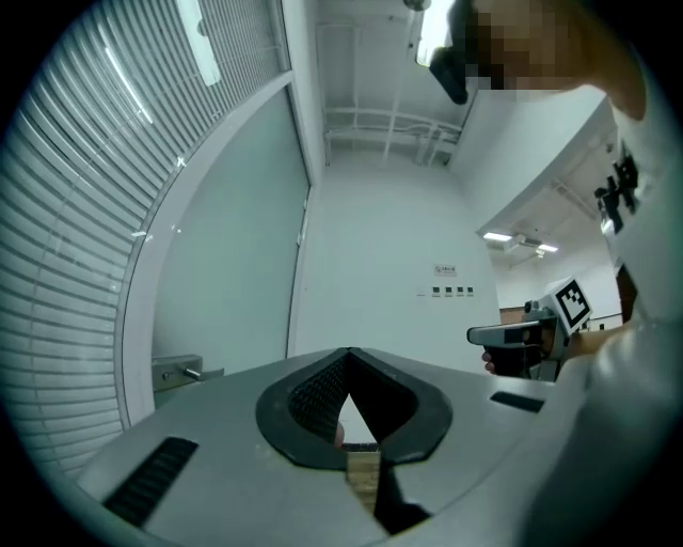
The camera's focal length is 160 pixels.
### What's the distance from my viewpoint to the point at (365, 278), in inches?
Estimated at 54.4in.

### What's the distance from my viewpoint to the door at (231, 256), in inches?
Estimated at 19.2in.

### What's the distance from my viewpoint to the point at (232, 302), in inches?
Estimated at 19.8in.

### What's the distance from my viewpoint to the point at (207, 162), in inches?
Estimated at 11.1in.

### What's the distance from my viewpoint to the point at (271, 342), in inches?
Estimated at 32.0in.

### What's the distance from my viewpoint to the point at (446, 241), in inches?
Estimated at 58.8in.

